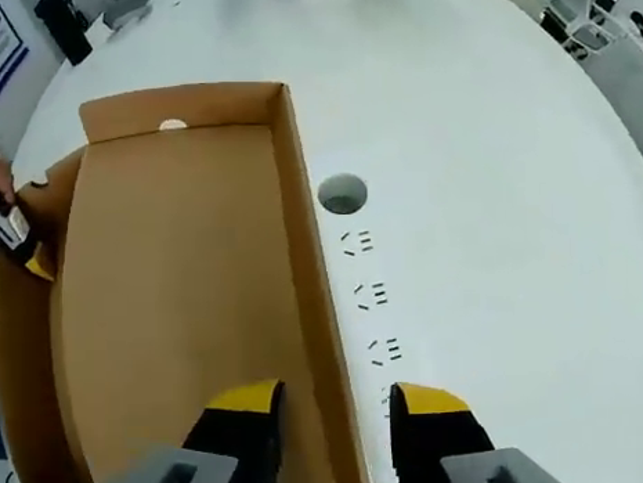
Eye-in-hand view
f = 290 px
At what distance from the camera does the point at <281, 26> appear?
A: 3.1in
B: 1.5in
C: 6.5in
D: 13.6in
D
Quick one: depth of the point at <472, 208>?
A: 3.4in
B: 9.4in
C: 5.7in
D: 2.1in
B
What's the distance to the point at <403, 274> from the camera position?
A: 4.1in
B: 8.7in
B
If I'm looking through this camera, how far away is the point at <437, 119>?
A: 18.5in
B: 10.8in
B
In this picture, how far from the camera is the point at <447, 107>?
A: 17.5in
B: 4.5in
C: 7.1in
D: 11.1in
D
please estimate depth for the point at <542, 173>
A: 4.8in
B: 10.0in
B
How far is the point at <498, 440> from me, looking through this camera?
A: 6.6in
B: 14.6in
A
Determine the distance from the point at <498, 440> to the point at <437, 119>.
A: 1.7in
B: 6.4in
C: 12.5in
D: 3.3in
C
